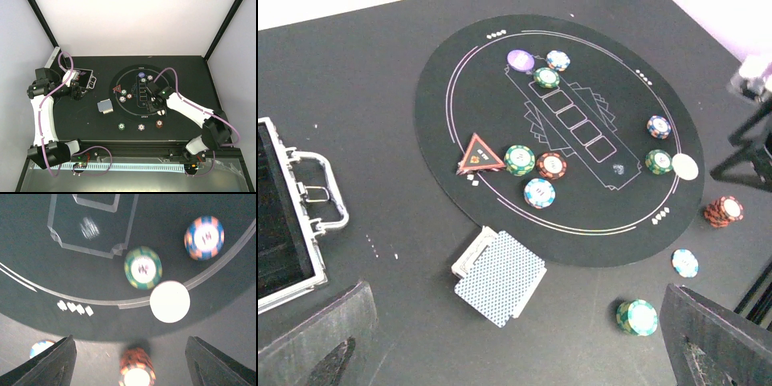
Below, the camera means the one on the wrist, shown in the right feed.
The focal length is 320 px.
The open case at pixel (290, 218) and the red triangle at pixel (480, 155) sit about 22.6 cm from each other.
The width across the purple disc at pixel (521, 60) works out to 4.8 cm.
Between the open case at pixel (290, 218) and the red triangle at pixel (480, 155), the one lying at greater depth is the red triangle.
